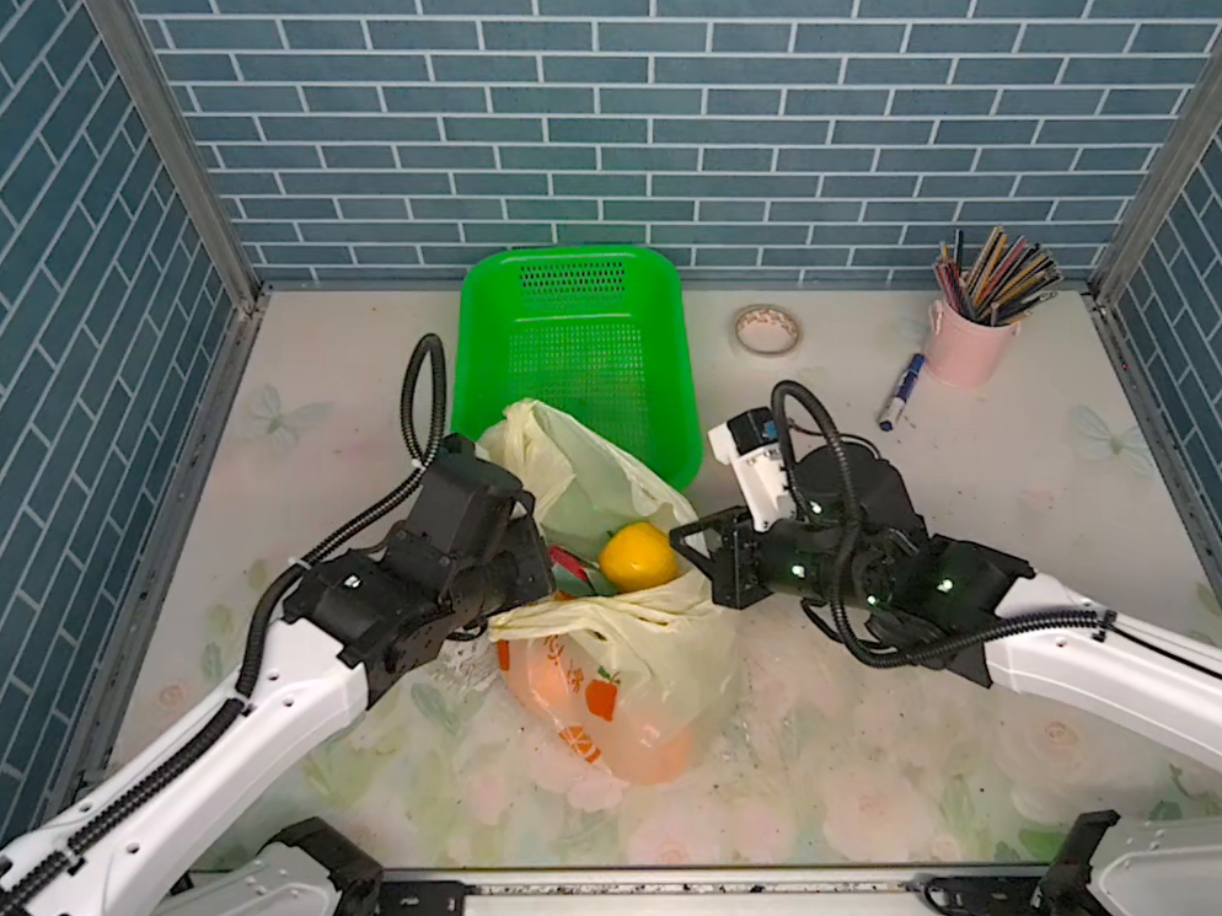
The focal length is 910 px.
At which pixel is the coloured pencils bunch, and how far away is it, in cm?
(1006, 277), 106.3 cm
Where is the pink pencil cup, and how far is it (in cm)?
(964, 355), 109.9 cm
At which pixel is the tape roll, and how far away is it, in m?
(766, 332), 1.181 m
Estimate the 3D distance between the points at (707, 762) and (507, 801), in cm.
18.7
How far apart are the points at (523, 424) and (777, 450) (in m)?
0.214
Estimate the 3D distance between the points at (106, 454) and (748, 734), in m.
0.722
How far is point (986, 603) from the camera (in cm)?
57.0
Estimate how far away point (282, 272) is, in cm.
125.7
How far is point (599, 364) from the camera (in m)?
1.146
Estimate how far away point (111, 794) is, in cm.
44.3
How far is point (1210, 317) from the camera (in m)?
1.056
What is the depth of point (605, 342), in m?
1.166
